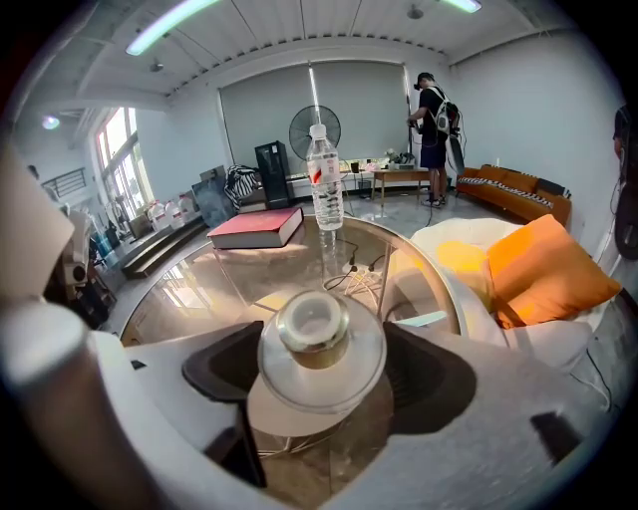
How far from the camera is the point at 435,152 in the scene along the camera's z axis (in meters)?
1.31

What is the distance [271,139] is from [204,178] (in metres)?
1.57

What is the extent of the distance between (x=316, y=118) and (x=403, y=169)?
1.41 metres

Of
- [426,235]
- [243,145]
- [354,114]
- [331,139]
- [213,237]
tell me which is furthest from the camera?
[243,145]

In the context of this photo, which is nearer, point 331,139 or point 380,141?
point 331,139

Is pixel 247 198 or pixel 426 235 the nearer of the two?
pixel 426 235

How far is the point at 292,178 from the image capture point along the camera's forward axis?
272.9 centimetres

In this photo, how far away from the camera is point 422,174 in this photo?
1637 mm

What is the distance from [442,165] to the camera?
1.40m

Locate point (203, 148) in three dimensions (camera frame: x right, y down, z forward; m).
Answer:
(-2.311, -2.055, 2.188)

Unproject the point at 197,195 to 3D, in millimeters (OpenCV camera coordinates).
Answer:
(-2173, -1005, 2148)

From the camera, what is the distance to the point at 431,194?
5.381ft

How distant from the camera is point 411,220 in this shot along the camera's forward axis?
1.42 metres

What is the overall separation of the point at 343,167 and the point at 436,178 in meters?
1.66

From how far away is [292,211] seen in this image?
0.39 meters

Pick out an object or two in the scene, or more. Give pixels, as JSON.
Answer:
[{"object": "orange cushion", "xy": [552, 274]}, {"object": "container", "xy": [320, 349]}, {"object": "person", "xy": [433, 110]}, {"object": "water bottle", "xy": [324, 179]}]

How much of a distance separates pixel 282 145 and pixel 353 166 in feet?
4.23

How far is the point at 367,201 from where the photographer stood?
7.245ft
